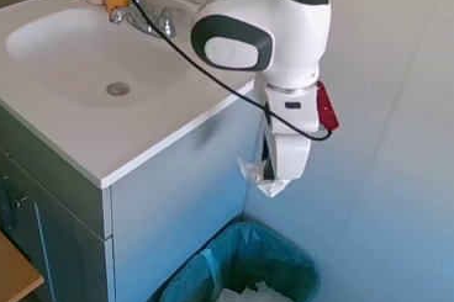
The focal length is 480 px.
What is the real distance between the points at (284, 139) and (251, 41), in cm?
14.4
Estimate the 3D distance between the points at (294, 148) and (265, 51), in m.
0.139
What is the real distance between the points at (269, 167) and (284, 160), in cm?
12.4
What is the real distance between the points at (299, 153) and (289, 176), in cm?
4.2
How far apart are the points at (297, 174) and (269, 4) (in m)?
0.238
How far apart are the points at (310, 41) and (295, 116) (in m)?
0.101
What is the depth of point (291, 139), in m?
0.640
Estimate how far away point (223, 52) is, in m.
0.614
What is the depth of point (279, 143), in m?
0.641
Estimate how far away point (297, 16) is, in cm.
58.1
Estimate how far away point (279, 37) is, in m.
0.602
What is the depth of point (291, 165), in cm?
65.4
